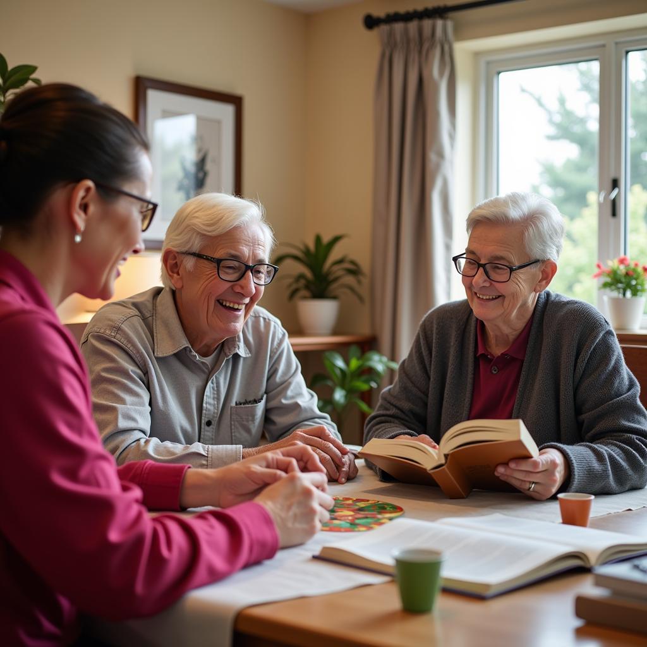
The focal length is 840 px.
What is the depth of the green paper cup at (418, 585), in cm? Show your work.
Edge pixels: (418, 548), (418, 614)
Real span ≈ 7.9 cm
Span in pixels = 614 − 548 = 66 px
Depth = focal length × real span ÷ span in pixels = 840 × 7.9 ÷ 66 = 100.5 cm
